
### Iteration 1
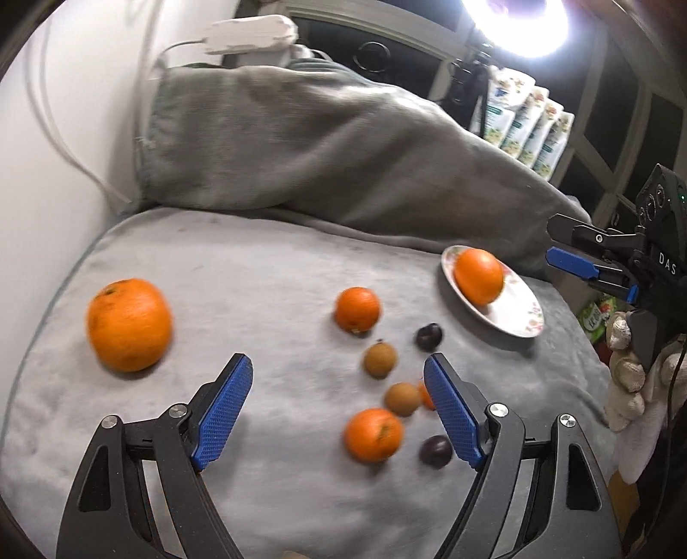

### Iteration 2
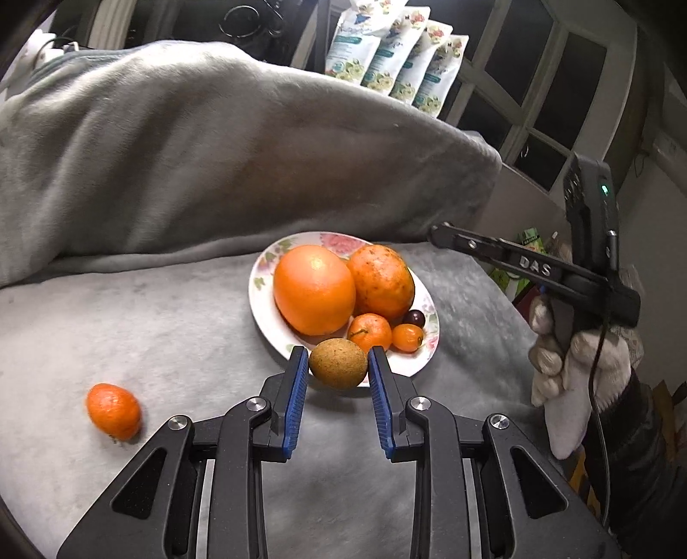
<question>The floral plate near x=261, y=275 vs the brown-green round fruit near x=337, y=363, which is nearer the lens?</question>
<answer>brown-green round fruit</answer>
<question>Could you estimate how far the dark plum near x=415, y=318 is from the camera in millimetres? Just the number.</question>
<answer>227</answer>
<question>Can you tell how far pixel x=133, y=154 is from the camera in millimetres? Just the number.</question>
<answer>149</answer>
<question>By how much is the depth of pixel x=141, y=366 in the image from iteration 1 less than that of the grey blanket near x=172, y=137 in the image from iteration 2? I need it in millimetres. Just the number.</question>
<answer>22</answer>
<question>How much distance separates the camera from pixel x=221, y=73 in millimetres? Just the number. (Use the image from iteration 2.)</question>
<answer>144</answer>
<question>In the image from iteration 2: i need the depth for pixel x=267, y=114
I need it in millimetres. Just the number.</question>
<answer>181</answer>
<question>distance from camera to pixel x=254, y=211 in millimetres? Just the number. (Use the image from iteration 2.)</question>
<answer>255</answer>
